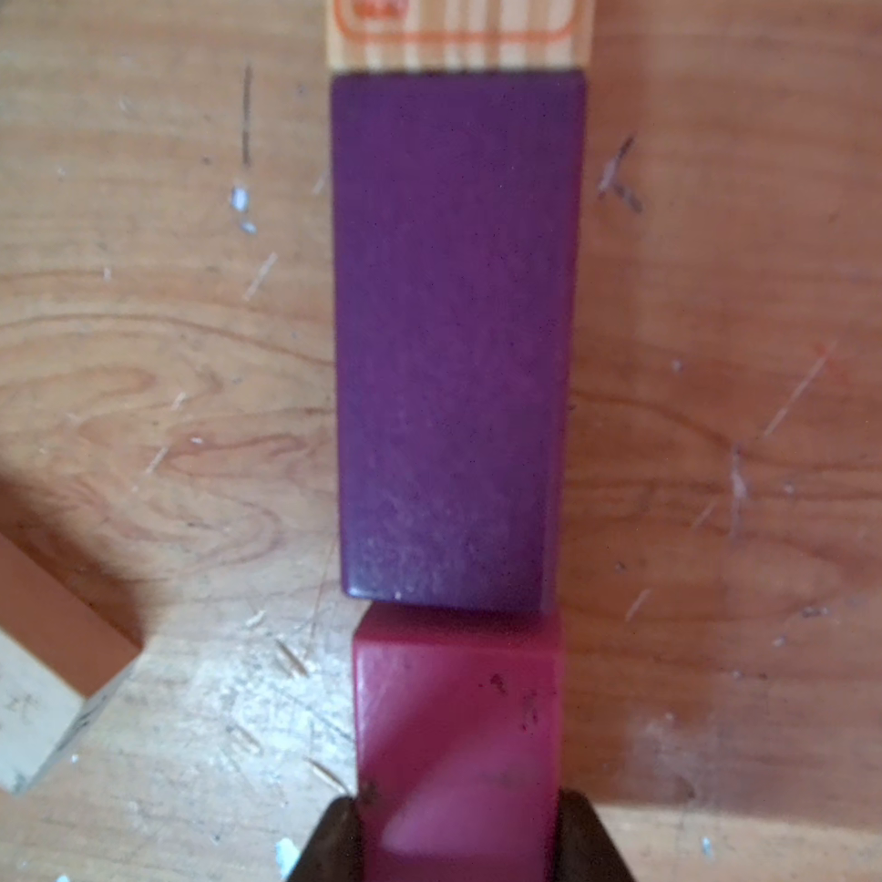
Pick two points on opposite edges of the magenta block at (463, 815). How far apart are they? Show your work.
Real size ≈ 2.7 cm
Endpoints: (359, 814), (555, 816)
Size in the image = √((555 − 359)² + (816 − 814)²) = 196 px
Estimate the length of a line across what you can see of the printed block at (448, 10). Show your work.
Real size ≈ 2.9 cm
Endpoints: (327, 10), (593, 10)
Size in the image = 593 − 327 = 266 px
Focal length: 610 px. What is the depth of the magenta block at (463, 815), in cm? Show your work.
Depth = focal length × real size ÷ size in the image = 610 × 2.7 ÷ 196 = 8.4 cm
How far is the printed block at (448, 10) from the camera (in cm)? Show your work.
Depth = focal length × real size ÷ size in the image = 610 × 2.9 ÷ 266 = 6.7 cm
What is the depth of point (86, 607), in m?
0.10
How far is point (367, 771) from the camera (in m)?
0.09
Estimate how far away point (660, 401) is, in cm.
8.6
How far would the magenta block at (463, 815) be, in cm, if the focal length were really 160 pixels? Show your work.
Depth = focal length × real size ÷ size in the image = 160 × 2.7 ÷ 196 = 2.2 cm
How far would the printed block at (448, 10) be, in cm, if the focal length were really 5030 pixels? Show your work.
Depth = focal length × real size ÷ size in the image = 5030 × 2.9 ÷ 266 = 54.8 cm
